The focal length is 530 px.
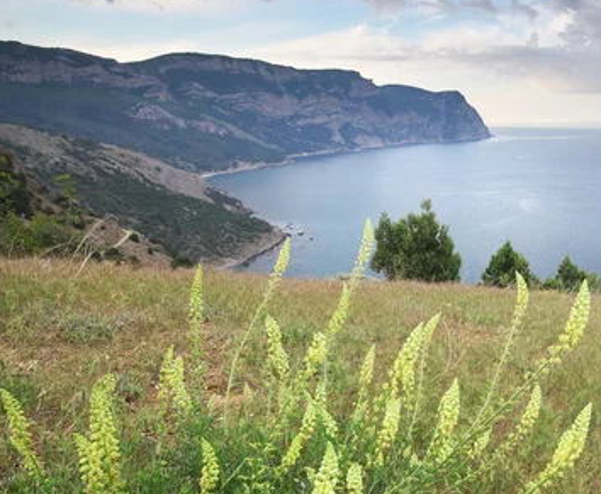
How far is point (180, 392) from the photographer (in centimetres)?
312

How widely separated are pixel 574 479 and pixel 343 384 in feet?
8.26

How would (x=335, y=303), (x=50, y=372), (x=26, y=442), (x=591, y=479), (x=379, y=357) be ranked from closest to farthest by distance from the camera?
1. (x=26, y=442)
2. (x=591, y=479)
3. (x=50, y=372)
4. (x=379, y=357)
5. (x=335, y=303)

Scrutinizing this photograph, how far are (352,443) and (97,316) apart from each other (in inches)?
186

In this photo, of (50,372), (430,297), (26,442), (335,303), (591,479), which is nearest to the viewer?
(26,442)

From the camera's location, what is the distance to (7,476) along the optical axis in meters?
3.38

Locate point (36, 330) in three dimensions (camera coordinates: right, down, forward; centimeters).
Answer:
(-298, 98, 622)

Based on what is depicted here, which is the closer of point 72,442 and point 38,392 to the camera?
point 72,442

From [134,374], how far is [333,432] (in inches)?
124

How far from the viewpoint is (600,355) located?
796 cm

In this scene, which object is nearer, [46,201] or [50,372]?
[50,372]

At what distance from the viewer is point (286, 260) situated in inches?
134

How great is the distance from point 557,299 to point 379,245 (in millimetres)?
30229

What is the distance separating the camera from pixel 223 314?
27.2ft

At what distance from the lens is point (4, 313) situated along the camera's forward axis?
656 cm

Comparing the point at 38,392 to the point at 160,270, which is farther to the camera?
the point at 160,270

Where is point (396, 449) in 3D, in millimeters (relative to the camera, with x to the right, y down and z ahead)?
(651, 1371, 3411)

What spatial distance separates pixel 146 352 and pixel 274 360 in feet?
11.3

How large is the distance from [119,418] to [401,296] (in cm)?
876

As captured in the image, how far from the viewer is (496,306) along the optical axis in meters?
11.8

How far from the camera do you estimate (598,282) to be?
22.8m

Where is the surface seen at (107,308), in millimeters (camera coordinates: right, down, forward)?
(-2709, 907, 7716)
